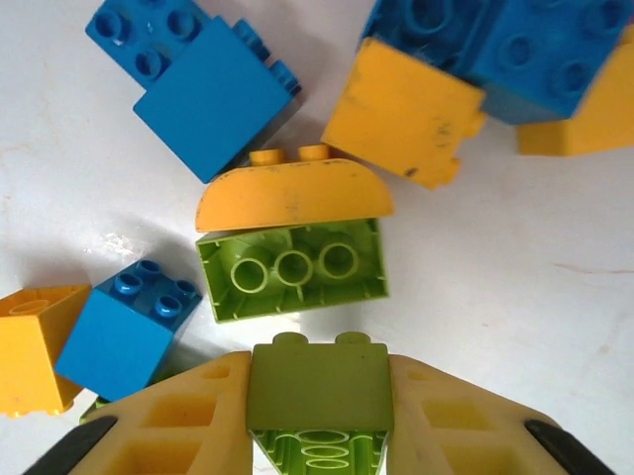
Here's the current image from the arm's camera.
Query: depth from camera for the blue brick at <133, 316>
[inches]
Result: I'd estimate 5 in.
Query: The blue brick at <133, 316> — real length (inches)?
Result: Approximately 2 in.
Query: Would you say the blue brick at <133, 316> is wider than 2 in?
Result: no
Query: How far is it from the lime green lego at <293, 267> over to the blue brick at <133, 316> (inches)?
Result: About 2 in, straight-line.
